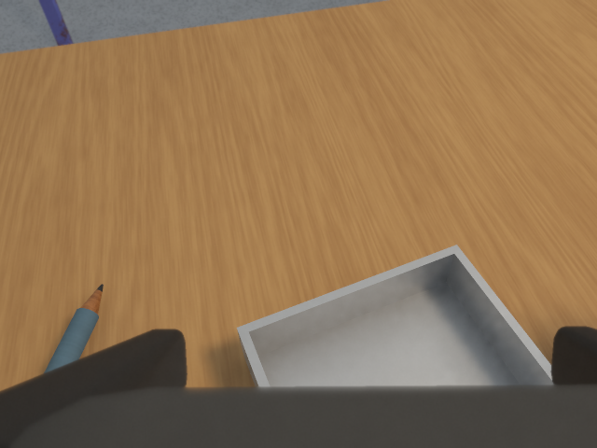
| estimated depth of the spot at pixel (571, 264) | 28.0 centimeters |
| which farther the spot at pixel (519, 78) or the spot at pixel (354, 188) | The spot at pixel (519, 78) |
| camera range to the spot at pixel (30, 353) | 26.1 centimeters |
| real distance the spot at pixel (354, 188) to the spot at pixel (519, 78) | 17.2 centimeters |
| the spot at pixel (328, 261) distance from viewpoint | 28.9 centimeters |
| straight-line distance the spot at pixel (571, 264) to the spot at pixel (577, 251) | 1.1 centimeters |
